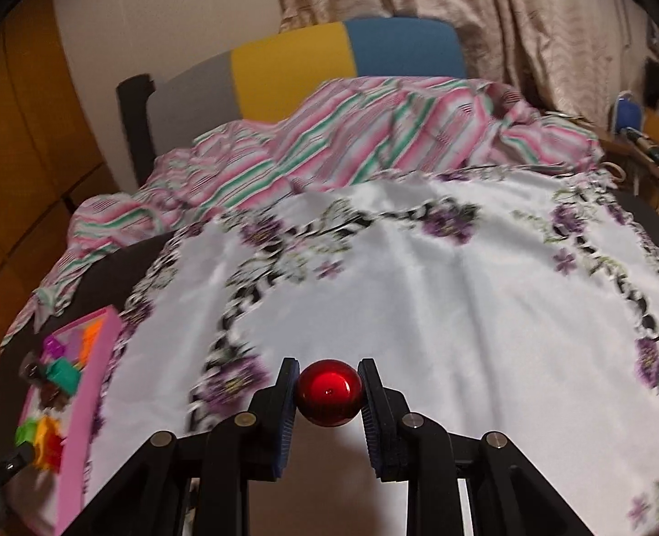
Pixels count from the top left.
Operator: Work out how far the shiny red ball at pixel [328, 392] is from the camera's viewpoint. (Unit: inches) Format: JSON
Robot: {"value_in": 3.6}
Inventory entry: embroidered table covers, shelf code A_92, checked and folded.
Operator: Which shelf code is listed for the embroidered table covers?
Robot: A_92
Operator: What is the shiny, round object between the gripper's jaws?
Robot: A red ball
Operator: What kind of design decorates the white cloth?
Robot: Purple flowers and leaves
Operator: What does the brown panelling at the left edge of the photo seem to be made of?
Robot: Wood
